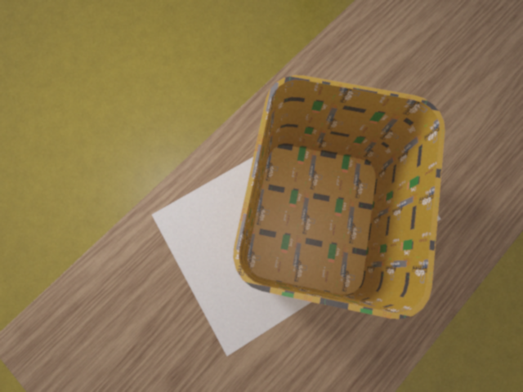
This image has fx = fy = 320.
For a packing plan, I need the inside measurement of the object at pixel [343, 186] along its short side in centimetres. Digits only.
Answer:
24.3
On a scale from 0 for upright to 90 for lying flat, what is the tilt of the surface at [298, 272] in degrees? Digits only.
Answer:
90
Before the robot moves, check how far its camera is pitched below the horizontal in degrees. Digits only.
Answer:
78
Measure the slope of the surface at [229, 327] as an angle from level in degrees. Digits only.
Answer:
0
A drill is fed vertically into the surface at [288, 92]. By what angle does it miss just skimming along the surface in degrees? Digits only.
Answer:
0
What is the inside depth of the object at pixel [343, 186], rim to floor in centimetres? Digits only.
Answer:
26.1
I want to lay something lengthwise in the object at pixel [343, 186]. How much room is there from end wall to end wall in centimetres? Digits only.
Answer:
29.7
